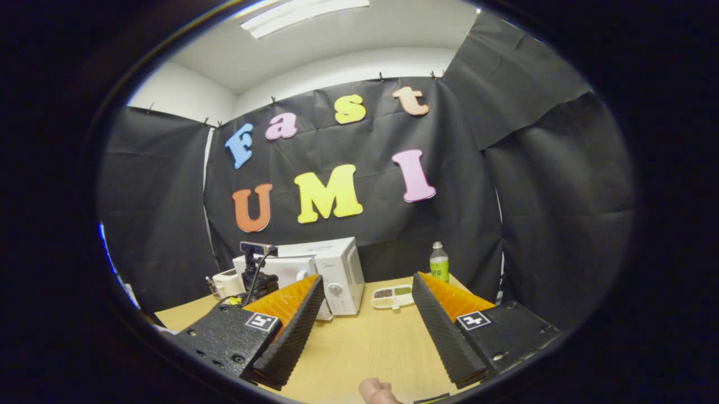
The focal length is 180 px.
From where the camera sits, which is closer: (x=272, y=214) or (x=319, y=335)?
(x=319, y=335)

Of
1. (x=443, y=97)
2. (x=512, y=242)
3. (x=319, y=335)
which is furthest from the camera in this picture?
(x=443, y=97)

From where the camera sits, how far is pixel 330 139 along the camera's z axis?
0.961 metres

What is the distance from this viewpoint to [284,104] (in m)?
0.995

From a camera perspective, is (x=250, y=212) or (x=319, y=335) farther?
(x=250, y=212)

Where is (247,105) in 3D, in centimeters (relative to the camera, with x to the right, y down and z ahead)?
(-126.5, -127.5, 140.5)

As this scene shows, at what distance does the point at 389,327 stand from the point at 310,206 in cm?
75.3

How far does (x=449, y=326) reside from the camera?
0.066 meters

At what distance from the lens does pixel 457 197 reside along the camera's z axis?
32.62 inches

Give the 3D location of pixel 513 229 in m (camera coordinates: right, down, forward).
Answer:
(0.748, 0.131, 0.645)

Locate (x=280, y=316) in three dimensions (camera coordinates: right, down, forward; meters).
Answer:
(-0.048, 0.075, 0.080)

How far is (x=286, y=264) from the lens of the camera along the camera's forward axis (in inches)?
18.23

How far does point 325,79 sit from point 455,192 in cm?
159.3

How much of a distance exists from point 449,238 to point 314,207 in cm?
72.3

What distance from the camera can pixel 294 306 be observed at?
94 mm

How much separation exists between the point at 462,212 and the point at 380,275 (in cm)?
55.6

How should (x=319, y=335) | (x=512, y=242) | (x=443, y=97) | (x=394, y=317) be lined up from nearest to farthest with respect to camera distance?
(x=319, y=335), (x=394, y=317), (x=512, y=242), (x=443, y=97)

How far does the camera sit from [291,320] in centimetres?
7.7

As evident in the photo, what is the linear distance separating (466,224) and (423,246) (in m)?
0.259

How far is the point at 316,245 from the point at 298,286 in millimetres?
558

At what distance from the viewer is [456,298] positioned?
0.096 metres

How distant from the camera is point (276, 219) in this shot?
3.059 ft

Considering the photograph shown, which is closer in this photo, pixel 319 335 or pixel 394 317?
pixel 319 335
